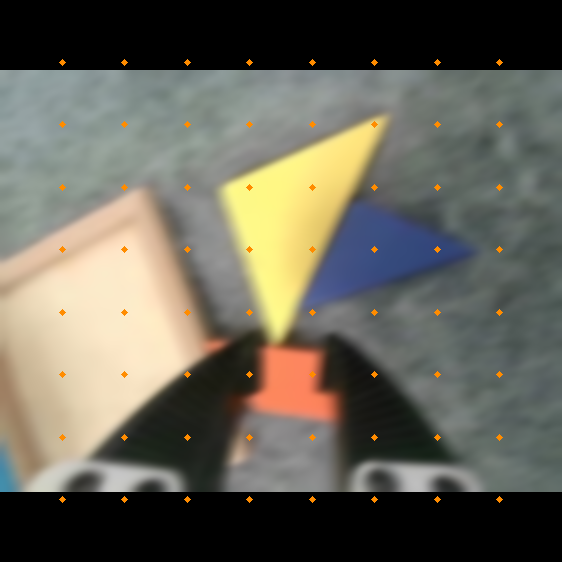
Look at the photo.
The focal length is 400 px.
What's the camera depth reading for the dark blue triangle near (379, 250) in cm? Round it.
15 cm
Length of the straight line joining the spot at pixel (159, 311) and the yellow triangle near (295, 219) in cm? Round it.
7 cm
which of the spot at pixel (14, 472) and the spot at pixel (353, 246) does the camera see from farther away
the spot at pixel (14, 472)
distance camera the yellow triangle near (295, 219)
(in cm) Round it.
16 cm
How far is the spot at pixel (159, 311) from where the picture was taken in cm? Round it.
18 cm
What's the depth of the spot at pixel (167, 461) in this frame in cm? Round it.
8 cm
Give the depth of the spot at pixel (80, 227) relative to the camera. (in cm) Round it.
18 cm
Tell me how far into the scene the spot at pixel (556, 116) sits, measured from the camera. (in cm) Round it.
14 cm
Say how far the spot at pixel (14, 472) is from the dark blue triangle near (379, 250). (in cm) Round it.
20 cm
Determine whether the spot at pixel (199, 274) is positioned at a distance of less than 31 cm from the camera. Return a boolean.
true
